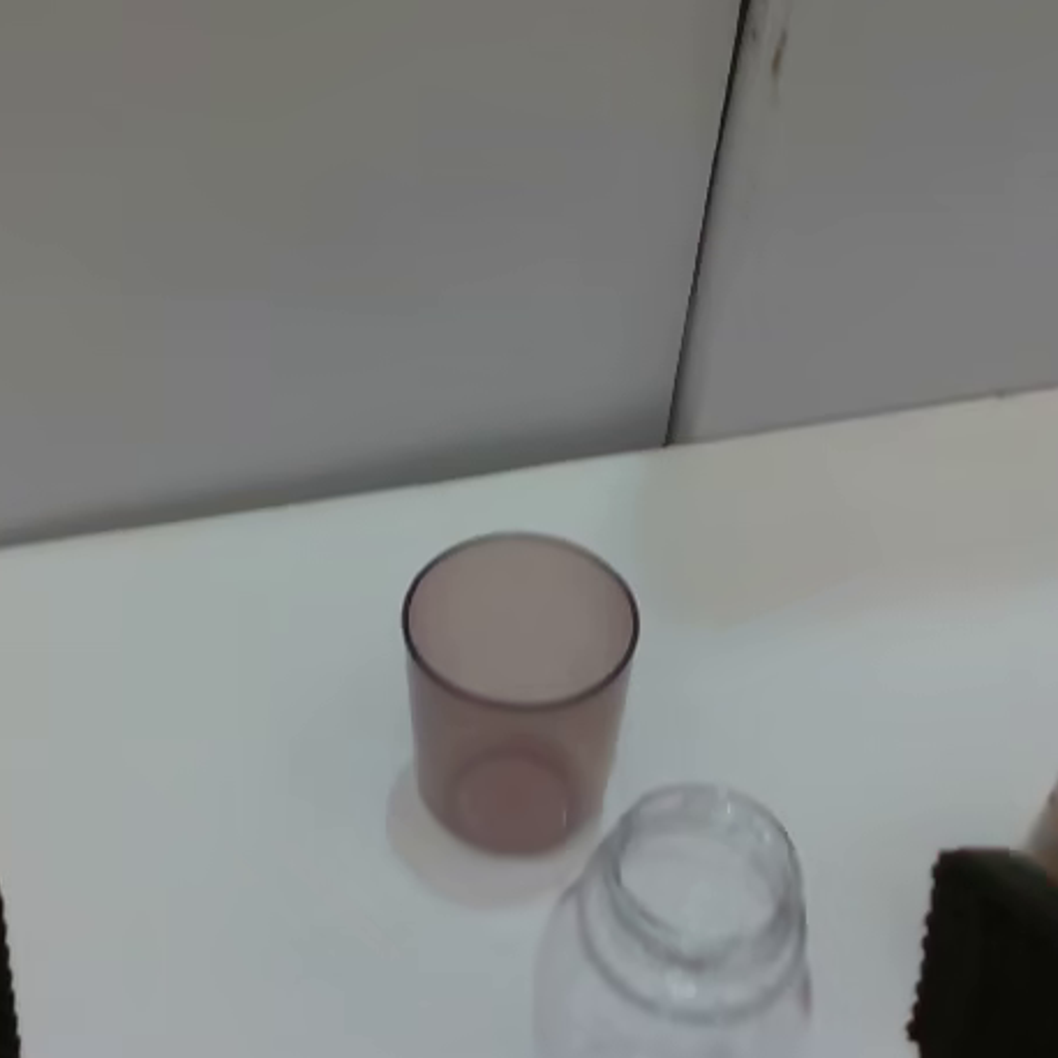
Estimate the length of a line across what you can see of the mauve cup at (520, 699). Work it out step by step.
Real span ≈ 9.9 cm
Opposite edges: (520, 534), (520, 853)
Apparent span = 853 - 534 = 319 px
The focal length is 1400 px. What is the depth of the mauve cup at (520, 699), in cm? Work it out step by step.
Distance = focal length * real span / apparent span = 1400 * 9.9 / 319 = 43.4 cm
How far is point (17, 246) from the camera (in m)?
0.484
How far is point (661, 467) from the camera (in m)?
0.575
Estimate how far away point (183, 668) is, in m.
0.502
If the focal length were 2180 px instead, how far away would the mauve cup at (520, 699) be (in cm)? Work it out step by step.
Distance = focal length * real span / apparent span = 2180 * 9.9 / 319 = 67.7 cm
